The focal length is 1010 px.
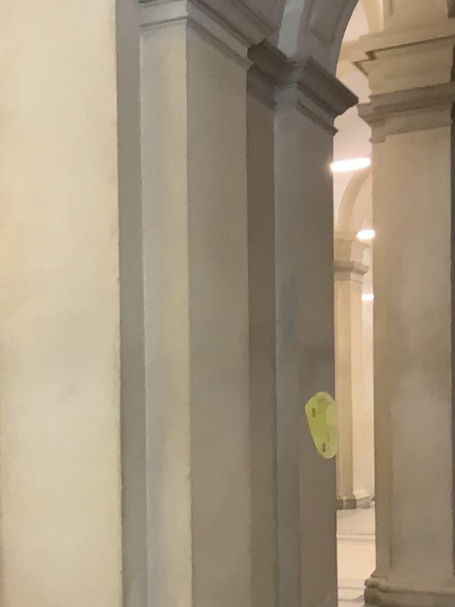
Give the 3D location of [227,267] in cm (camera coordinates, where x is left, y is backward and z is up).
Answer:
(0, -394, 14)

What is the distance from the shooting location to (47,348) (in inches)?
142

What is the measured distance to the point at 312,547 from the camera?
4601 mm

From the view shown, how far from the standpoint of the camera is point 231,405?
3877mm

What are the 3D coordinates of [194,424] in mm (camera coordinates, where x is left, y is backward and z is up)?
(123, -3712, -448)

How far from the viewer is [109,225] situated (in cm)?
354

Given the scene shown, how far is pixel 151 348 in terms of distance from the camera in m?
3.60

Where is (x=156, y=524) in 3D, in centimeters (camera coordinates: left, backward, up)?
(26, -355, -79)

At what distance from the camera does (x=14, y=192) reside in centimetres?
375

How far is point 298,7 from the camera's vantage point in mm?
4662

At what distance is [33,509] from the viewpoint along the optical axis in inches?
140

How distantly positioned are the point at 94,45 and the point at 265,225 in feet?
3.74

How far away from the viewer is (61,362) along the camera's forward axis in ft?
11.7
